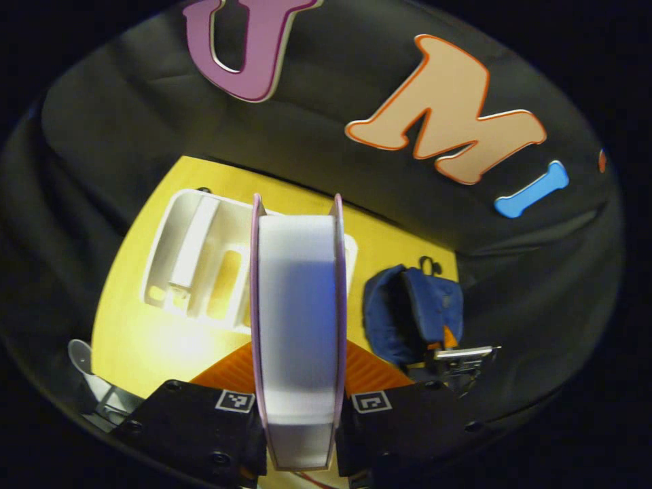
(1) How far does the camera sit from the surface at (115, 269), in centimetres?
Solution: 33.6 centimetres, roughly.
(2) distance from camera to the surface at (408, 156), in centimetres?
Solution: The surface at (408, 156) sits about 37.6 centimetres away.
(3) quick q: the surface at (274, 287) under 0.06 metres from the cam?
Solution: No
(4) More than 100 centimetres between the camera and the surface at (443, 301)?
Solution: No
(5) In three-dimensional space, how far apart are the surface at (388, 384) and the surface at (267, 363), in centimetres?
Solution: Approximately 5.6 centimetres.
